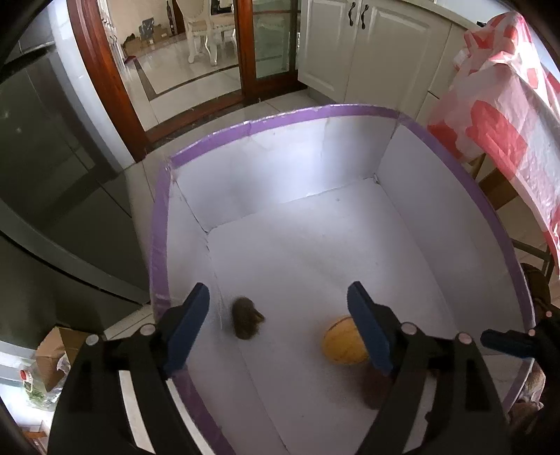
yellow round fruit visible? Write 1 for yes and 0 for no. -> 1
Where in the image do you see a small brown fruit, and how far from the camera (in mm)? -> <247, 322>, 189 mm
Estimate the distance from the camera to the white box at pixel <350, 147>. -> The white box at pixel <350, 147> sits about 220 mm away.
